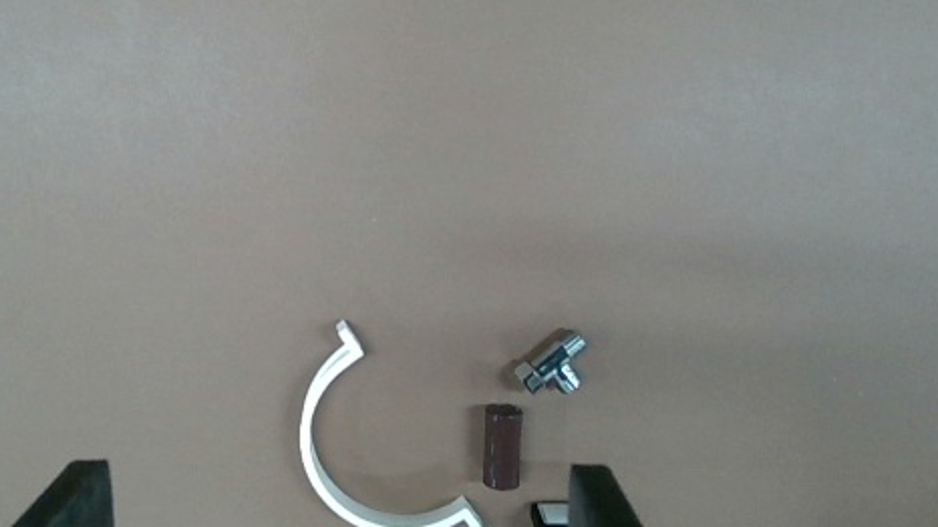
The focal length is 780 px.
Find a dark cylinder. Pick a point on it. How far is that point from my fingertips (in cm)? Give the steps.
Where the fingertips would meet: pixel (339, 508), depth ≈ 16.4 cm
Dark cylinder: pixel (500, 465), depth ≈ 60.6 cm
Ahead = object depth - fingertip depth = 60.6 - 16.4 = 44.2 cm
Right of the fingertips ≈ 9.7 cm
Down from the fingertips ≈ 13.4 cm
Total distance = sqrt(ahead^2 + right^2 + down^2) = sqrt(44.2^2 + 9.7^2 + 13.4^2) = 47.2 cm
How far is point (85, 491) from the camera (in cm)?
13.7
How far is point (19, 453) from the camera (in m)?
0.61
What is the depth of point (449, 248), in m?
0.61
